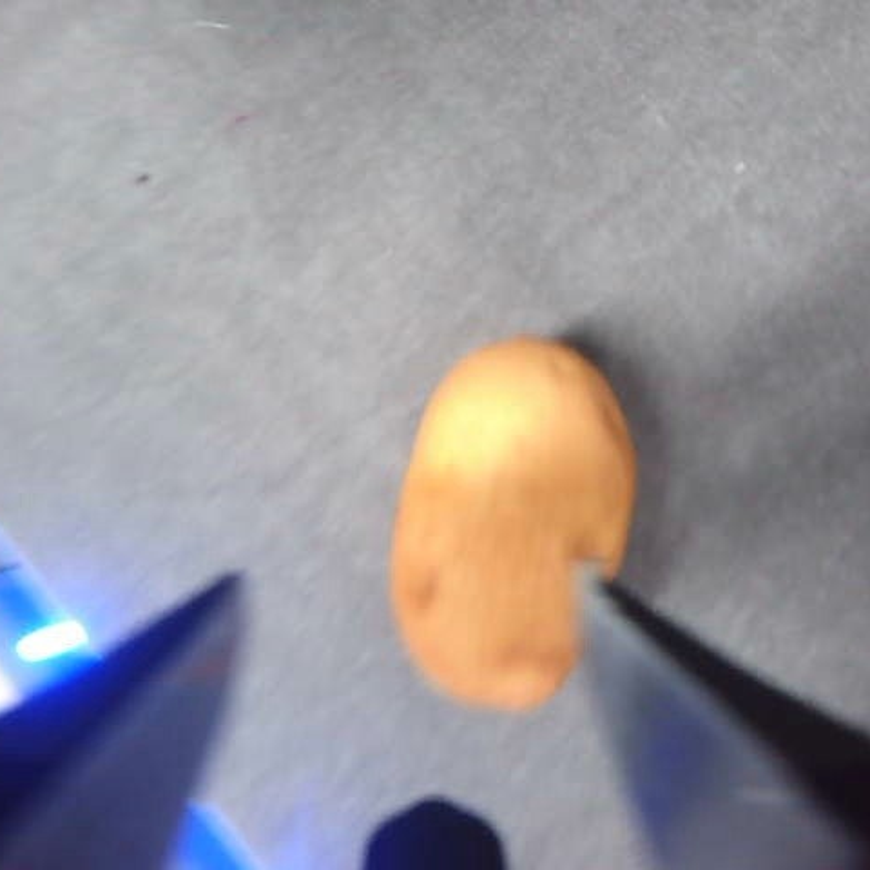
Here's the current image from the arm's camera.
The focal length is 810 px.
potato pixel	<515, 517>
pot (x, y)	Not found
